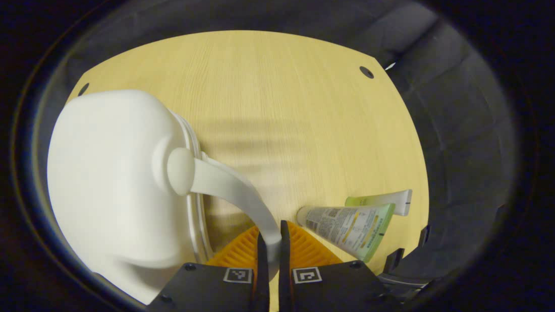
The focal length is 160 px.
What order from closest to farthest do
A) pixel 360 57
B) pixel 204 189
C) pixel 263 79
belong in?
1. pixel 204 189
2. pixel 263 79
3. pixel 360 57

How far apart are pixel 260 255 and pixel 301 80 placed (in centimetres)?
36.9

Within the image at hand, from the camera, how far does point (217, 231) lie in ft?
0.642

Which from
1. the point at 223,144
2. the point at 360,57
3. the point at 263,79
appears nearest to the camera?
the point at 223,144

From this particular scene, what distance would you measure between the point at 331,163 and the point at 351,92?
24.1cm

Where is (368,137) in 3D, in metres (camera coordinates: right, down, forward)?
(0.209, -0.048, 0.329)

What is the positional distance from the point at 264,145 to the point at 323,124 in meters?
0.133

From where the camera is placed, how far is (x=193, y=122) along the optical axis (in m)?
0.244

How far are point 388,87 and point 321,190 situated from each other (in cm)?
51.8

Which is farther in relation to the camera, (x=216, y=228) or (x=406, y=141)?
(x=406, y=141)

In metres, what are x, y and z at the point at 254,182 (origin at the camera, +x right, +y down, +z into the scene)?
(-0.035, 0.045, 0.239)

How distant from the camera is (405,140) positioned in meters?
0.375

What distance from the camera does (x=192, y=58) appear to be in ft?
0.936

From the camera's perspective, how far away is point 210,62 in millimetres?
291

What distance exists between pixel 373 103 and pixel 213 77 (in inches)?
16.38

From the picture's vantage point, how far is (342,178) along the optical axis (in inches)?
10.95

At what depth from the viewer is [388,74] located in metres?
0.669

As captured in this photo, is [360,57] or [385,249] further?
[360,57]

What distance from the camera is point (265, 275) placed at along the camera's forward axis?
0.216 ft

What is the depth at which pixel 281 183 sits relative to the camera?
0.250 m

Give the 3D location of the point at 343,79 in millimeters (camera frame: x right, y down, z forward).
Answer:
(185, -241, 375)

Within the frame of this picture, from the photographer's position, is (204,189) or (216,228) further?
(216,228)

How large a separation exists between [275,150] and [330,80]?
269mm
